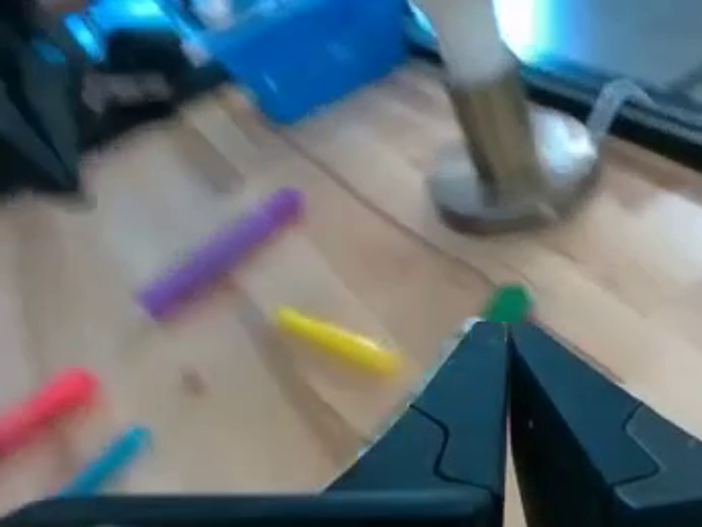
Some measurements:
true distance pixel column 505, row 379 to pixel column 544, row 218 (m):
0.275
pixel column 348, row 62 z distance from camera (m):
0.550
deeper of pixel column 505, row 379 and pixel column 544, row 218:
pixel column 544, row 218
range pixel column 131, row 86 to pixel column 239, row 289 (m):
0.127
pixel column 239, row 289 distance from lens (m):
0.403
